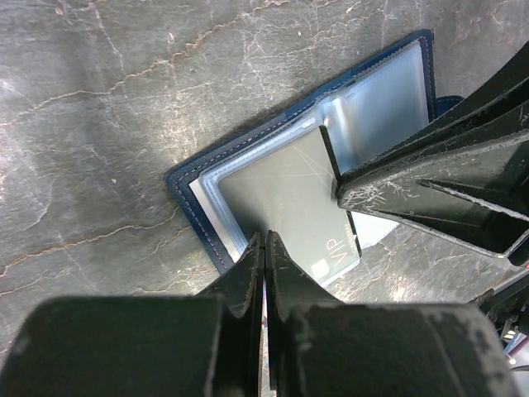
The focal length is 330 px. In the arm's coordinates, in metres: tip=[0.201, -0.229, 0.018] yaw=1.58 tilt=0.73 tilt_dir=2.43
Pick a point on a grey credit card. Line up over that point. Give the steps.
Grey credit card: at (289, 194)
Spot straight below the gripper: (252, 232)
Gap right in the image ≈ 0.015 m
Gap up in the image ≈ 0.020 m
Image right, in the arm's axes = (cos(yaw), sin(yaw)) = (cos(1.58), sin(1.58)) = (-0.009, 1.000)
Image up, in the arm's axes = (-sin(yaw), cos(yaw)) = (-1.000, -0.009)
Move = gap right × image right + gap up × image up = 0.015 × (-0.009, 1.000) + 0.020 × (-1.000, -0.009) = (-0.020, 0.015) m
Goal = tip + move = (0.201, -0.229) + (-0.020, 0.015) = (0.181, -0.214) m
Distance to move = √((-0.020)² + 0.015²) = 0.025 m
Lined up before moving (within 0.02 m)? 0.025 ≥ 0.02, so no
